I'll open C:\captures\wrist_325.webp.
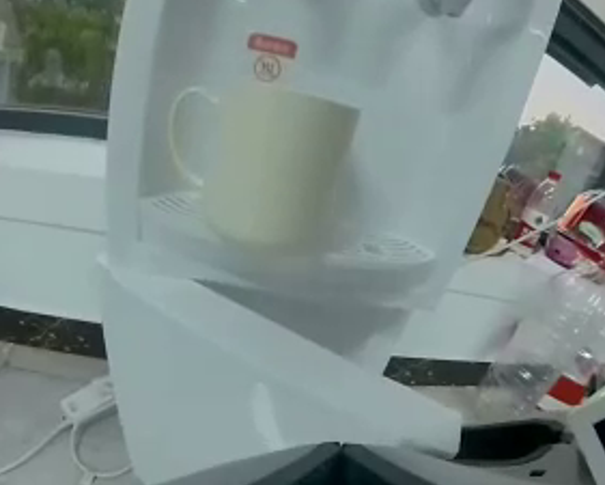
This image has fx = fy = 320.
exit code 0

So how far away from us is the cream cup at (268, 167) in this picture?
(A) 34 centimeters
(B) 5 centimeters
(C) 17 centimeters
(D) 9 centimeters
C

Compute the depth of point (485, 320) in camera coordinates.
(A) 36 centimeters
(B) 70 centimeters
B

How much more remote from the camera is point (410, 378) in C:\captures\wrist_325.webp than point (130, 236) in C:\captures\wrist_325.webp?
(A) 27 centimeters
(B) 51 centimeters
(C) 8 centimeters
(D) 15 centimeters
B

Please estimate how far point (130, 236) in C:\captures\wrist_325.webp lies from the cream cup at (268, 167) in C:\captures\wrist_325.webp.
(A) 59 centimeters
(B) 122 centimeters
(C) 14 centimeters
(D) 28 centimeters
C

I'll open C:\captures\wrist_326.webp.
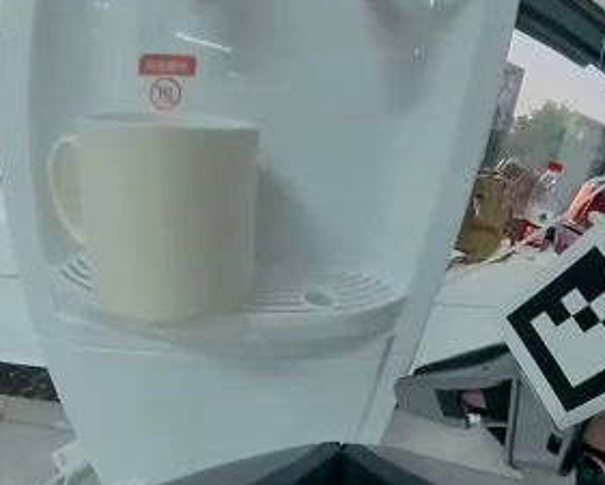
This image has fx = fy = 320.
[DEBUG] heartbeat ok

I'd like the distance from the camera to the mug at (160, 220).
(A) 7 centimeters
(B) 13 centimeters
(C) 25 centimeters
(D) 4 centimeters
B

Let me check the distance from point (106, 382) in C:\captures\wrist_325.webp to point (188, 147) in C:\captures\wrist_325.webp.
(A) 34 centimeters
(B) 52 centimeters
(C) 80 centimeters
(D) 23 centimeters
B

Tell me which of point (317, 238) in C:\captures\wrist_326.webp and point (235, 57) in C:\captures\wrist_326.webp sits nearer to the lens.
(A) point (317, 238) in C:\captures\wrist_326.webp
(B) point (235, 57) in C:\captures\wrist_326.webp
B

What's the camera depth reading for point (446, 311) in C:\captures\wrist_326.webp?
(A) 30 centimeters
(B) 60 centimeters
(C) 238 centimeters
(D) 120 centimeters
B

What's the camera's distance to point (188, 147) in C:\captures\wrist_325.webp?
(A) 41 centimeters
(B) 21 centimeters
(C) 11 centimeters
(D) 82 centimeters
B

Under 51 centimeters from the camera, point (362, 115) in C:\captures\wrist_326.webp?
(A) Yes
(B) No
A

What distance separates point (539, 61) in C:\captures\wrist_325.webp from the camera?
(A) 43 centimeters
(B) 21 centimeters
B

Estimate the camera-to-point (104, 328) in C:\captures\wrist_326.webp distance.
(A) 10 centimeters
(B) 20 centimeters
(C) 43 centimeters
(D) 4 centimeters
B

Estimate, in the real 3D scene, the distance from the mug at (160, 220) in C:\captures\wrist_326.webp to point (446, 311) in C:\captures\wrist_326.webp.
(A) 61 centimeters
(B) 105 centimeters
A

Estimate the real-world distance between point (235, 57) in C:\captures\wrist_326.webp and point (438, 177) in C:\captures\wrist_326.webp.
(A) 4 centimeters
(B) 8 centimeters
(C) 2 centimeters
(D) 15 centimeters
D

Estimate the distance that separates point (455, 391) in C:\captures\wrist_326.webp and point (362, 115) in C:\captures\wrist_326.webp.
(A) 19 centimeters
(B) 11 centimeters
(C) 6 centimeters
A

